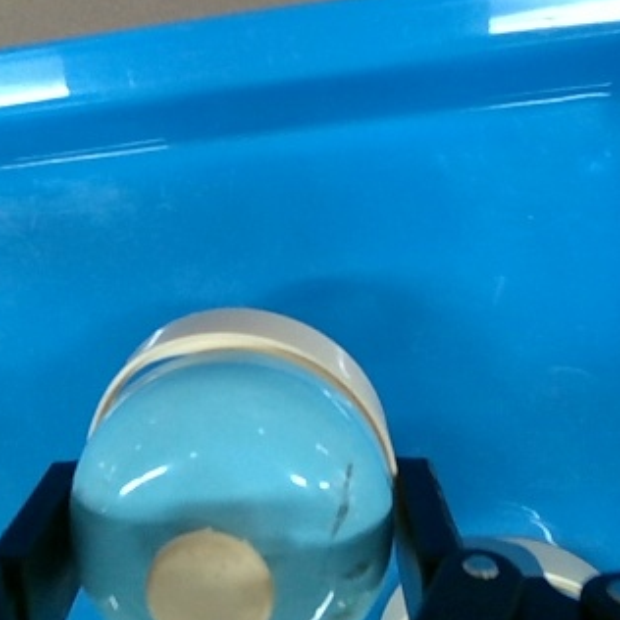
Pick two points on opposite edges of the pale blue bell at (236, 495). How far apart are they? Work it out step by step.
True size ≈ 5.6 cm
Opposite edges: (71, 495), (393, 495)
Apparent size = 393 − 71 = 322 px
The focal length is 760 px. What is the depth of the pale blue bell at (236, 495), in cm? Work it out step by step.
Depth = focal length × true size ÷ apparent size = 760 × 5.6 ÷ 322 = 13.2 cm
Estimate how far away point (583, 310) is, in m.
0.18
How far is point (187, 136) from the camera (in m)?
0.18
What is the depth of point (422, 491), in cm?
13.9
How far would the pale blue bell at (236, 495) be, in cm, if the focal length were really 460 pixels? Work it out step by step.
Depth = focal length × true size ÷ apparent size = 460 × 5.6 ÷ 322 = 8.0 cm
